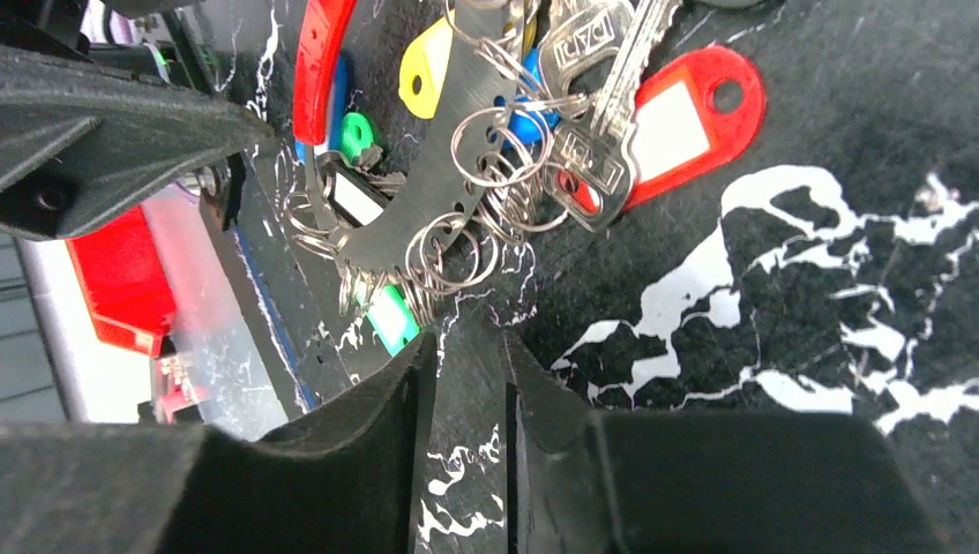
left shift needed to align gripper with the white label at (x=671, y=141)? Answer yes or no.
No.
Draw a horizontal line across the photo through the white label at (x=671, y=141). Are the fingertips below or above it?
Below.
